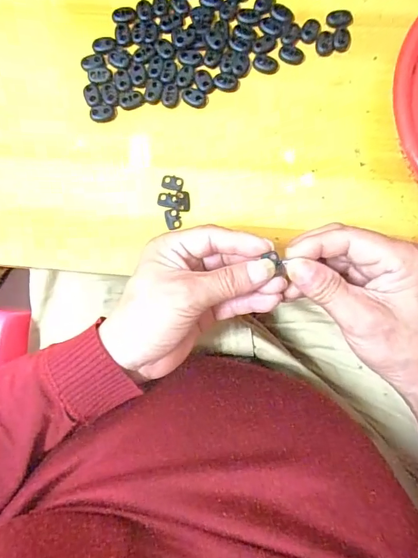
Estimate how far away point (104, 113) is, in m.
0.360
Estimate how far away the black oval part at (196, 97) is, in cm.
35.7
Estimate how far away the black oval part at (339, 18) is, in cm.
35.7
